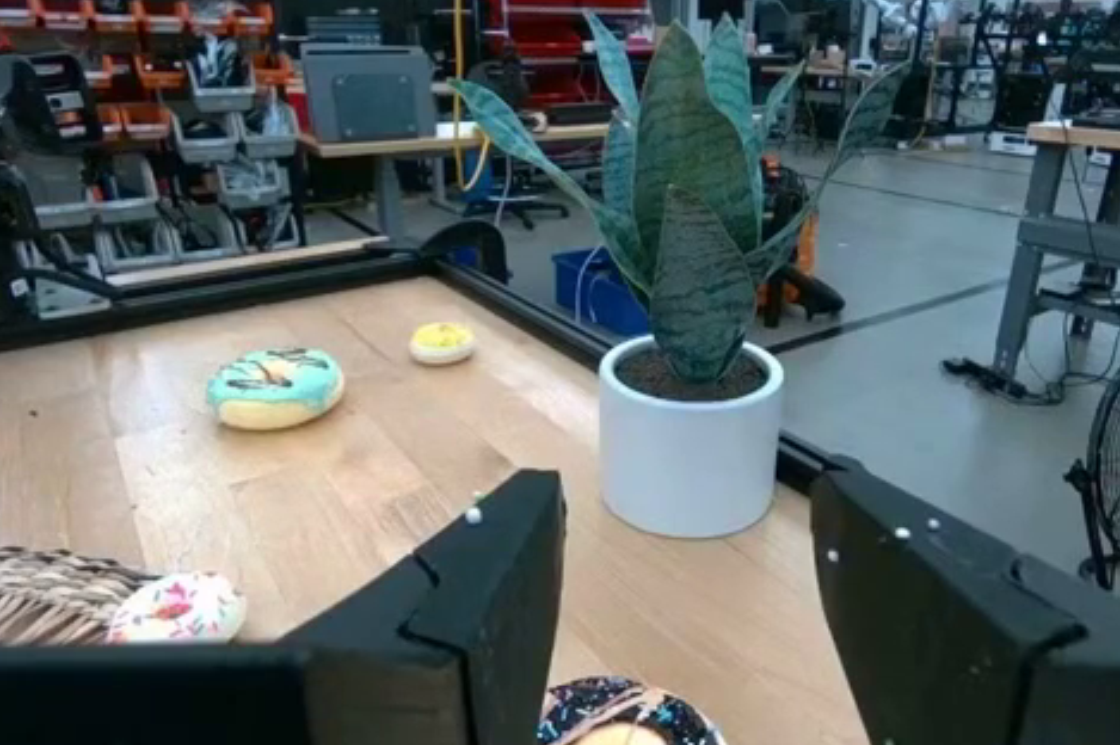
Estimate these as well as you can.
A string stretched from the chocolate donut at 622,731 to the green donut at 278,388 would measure 334 mm.
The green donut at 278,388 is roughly 79 mm across.
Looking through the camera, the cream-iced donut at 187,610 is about 301 mm away.
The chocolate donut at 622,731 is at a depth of 243 mm.
